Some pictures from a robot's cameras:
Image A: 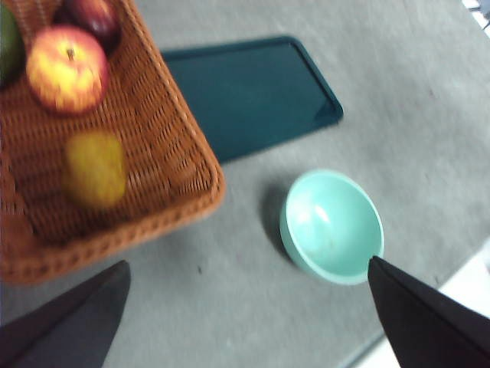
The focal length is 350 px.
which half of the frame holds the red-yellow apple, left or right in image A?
left

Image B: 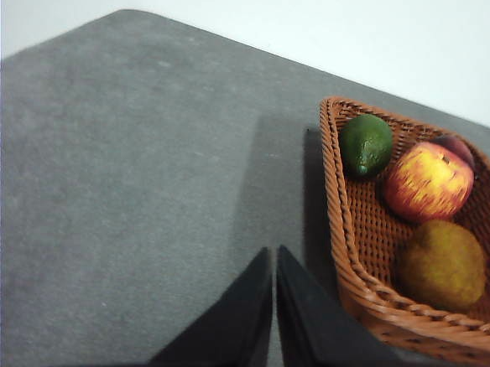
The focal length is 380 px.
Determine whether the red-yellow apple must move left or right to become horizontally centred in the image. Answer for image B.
left

